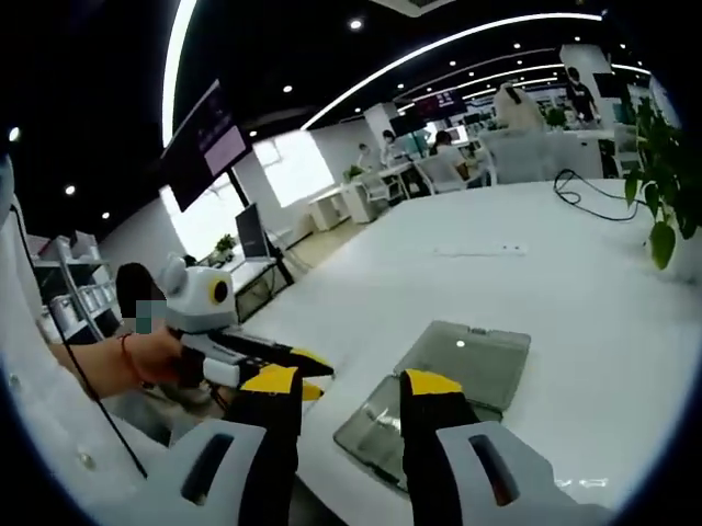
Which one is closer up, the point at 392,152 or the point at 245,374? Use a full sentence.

When the point at 392,152 and the point at 245,374 are compared by distance to the camera, the closer is the point at 245,374.

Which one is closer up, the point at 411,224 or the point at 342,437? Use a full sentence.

When the point at 411,224 and the point at 342,437 are compared by distance to the camera, the closer is the point at 342,437.

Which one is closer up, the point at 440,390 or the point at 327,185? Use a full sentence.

When the point at 440,390 and the point at 327,185 are compared by distance to the camera, the closer is the point at 440,390.

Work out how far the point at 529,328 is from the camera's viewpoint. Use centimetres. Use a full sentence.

The picture puts the point at 529,328 at a depth of 26.6 centimeters.

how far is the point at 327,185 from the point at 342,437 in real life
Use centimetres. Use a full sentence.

As the crow flies, the point at 342,437 to the point at 327,185 is 585.3 centimeters.

